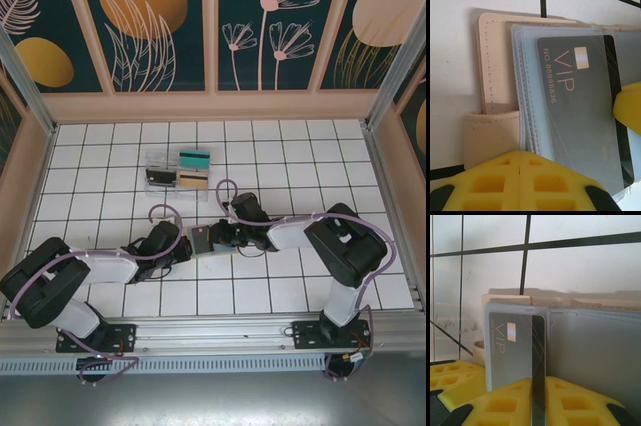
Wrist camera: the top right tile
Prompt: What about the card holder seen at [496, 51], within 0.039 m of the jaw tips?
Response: No

